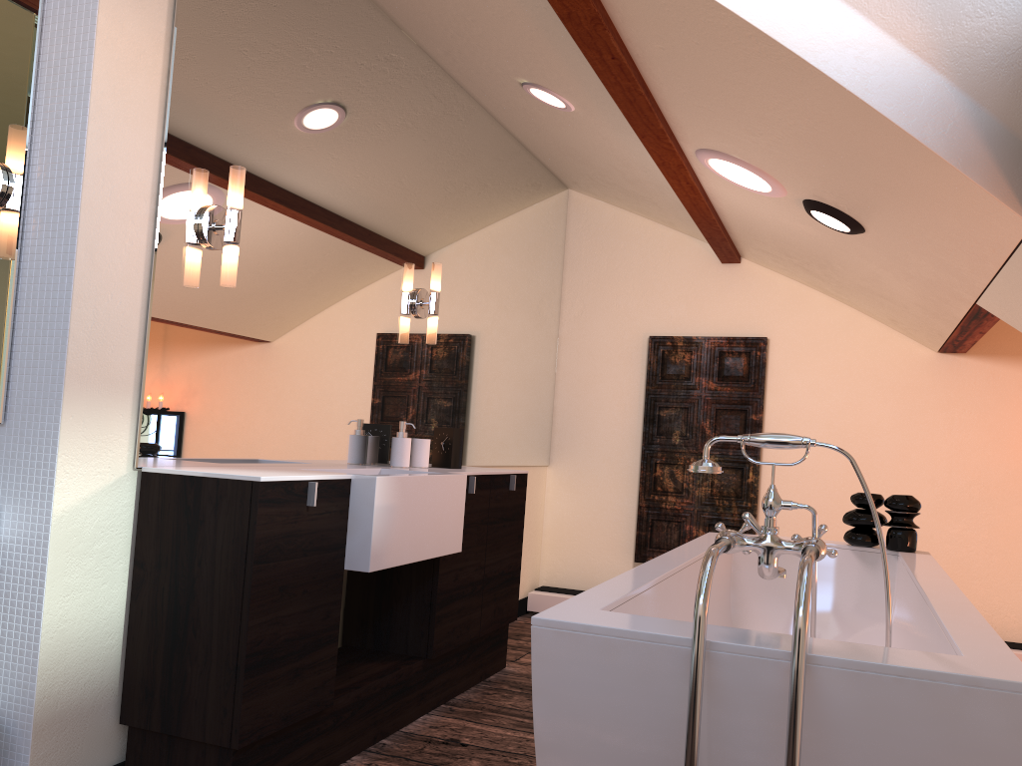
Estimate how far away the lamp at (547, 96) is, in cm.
338.5
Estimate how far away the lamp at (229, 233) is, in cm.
242.2
